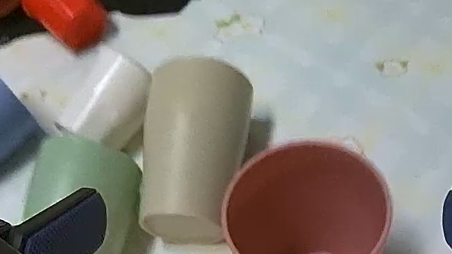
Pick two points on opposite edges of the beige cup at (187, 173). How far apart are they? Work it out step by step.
True size ≈ 12.2 cm
Opposite edges: (176, 243), (207, 57)
Size in the image = √((207 − 176)² + (243 − 57)²) = 189 px
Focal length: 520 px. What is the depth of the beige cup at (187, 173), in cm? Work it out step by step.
Distance from the camera = focal length × true size ÷ size in the image = 520 × 12.2 ÷ 189 = 33.6 cm
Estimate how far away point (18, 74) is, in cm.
45.3
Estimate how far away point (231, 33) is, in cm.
46.8
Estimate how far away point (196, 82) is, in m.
0.330
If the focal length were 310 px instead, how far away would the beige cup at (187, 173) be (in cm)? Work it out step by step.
Distance from the camera = focal length × true size ÷ size in the image = 310 × 12.2 ÷ 189 = 20.0 cm
